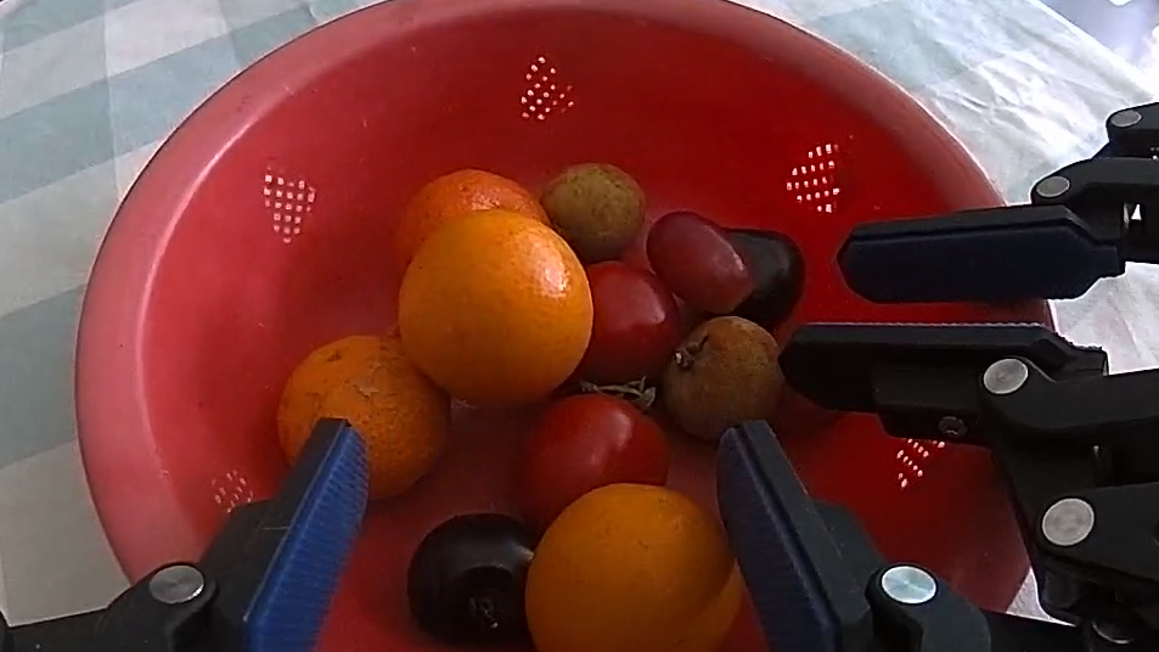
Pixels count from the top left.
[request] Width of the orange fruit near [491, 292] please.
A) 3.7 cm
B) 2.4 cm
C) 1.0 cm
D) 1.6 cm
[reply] A)
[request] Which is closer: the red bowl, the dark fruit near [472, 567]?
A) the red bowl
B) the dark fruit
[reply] B)
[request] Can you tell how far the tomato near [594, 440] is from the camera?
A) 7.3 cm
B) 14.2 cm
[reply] B)
